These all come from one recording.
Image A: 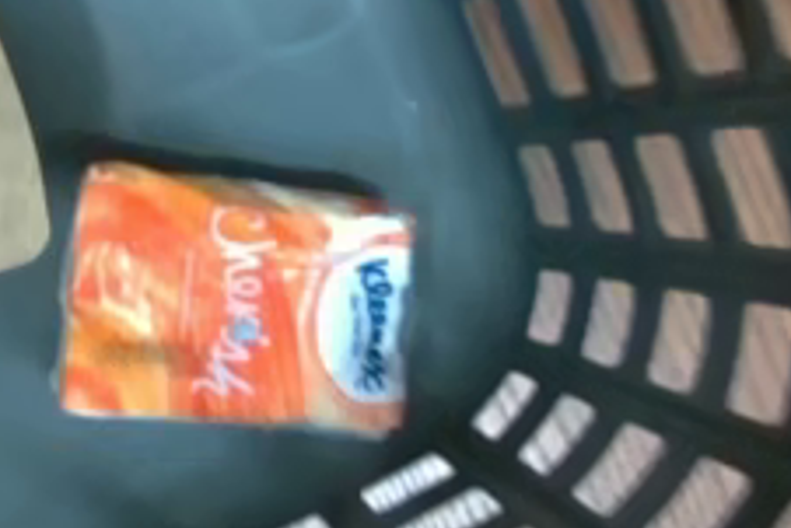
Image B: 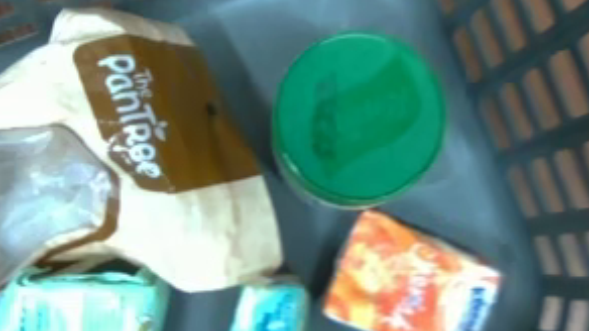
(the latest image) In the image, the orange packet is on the right.
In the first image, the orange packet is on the left.
